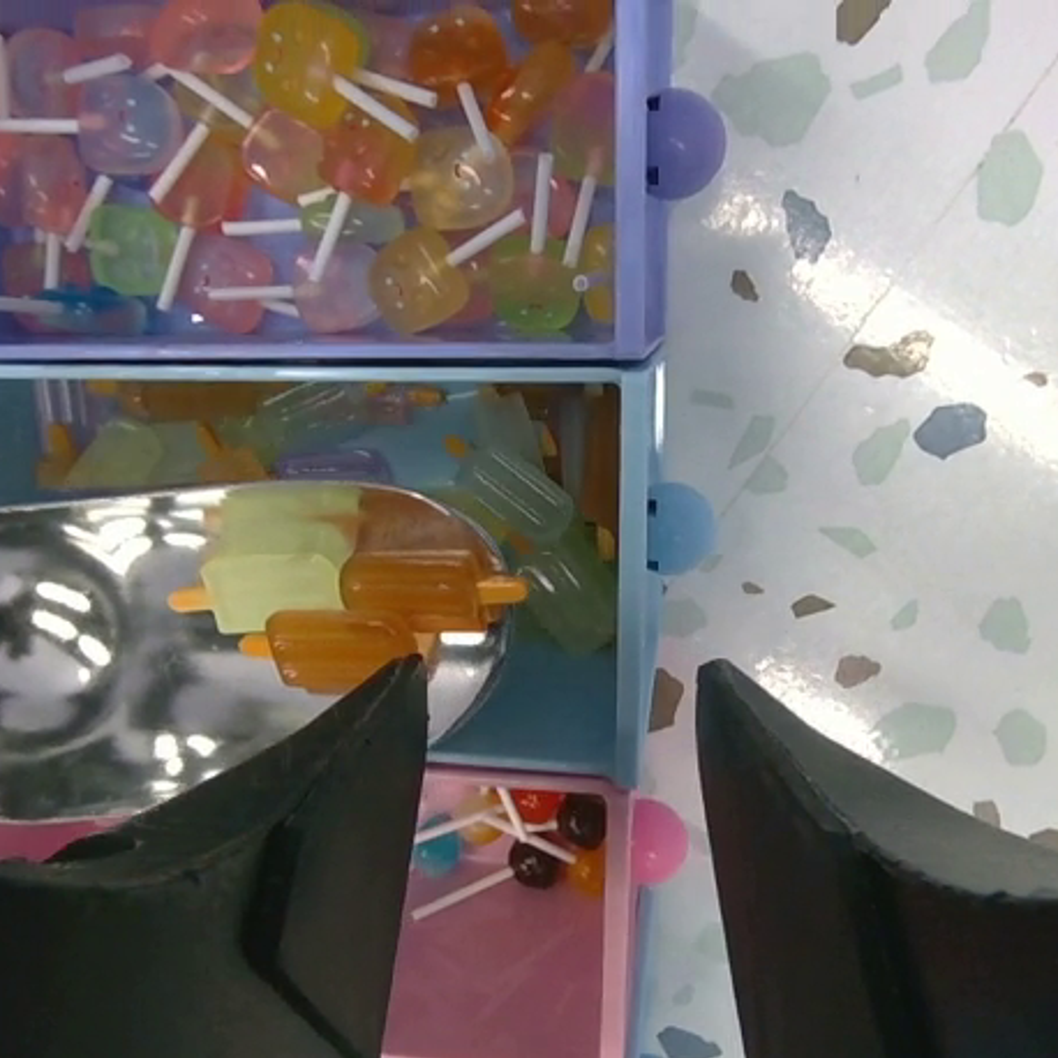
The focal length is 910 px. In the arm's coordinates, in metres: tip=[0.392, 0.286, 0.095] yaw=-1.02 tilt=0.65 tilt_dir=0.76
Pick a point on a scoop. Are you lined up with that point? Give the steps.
Scoop: at (5, 659)
Spot straight below the gripper: (602, 581)
Error right in the image ≈ -0.101 m
Error up in the image ≈ -0.002 m
Image right, in the arm's axes = (cos(yaw), sin(yaw)) = (cos(-1.02), sin(-1.02)) = (0.523, -0.852)
Image up, in the arm's axes = (-sin(yaw), cos(yaw)) = (0.852, 0.523)
Move = error right × image right + error up × image up = -0.101 × (0.523, -0.852) + (-0.002) × (0.852, 0.523) = (-0.055, 0.085) m
Goal = tip + move = (0.392, 0.286) + (-0.055, 0.085) = (0.337, 0.371) m
Distance to move = √((-0.055)² + 0.085²) = 0.101 m
Lined up (within 0.02 m)? 0.101 ≥ 0.02, so no
